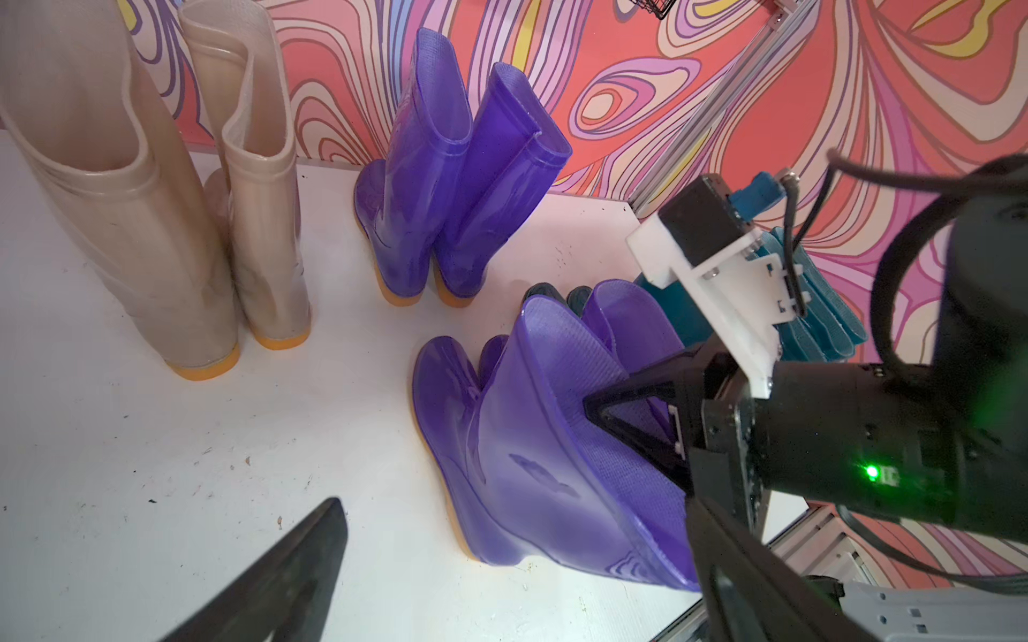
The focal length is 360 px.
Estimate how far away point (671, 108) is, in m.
0.778
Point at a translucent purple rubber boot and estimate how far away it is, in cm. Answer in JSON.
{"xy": [405, 188], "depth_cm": 35.2}
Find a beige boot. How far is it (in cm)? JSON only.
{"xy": [126, 212], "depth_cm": 18.1}
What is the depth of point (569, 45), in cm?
60.0
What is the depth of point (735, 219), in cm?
15.1
